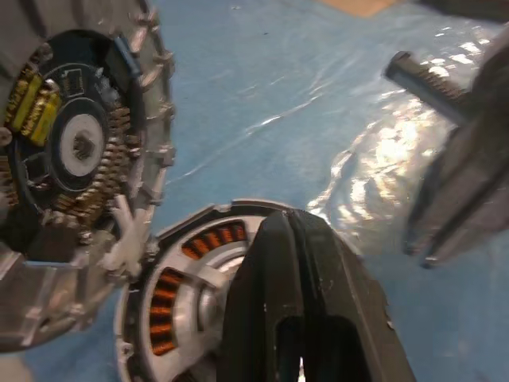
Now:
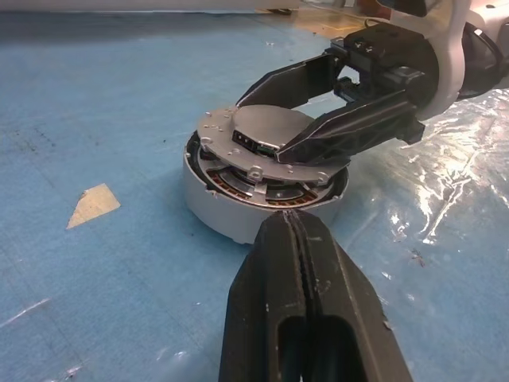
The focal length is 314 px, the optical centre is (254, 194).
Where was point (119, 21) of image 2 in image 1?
out of view
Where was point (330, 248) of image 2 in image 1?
on the gripper
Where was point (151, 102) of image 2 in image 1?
hidden
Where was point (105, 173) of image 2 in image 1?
hidden
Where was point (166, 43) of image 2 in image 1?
hidden
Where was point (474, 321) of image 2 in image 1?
out of view
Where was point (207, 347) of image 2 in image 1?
out of view
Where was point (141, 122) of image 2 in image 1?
hidden
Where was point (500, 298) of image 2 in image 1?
out of view
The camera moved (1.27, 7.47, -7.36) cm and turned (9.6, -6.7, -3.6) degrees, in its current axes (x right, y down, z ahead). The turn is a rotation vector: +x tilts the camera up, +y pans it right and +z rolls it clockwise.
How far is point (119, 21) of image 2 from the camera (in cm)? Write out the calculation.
In image 1: out of view, so can't triangulate
Depth by eye ≈ 48.1 cm
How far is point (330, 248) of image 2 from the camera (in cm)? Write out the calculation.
In image 1: it moves with the camera, so can't triangulate
Depth by eye ≈ 7.4 cm
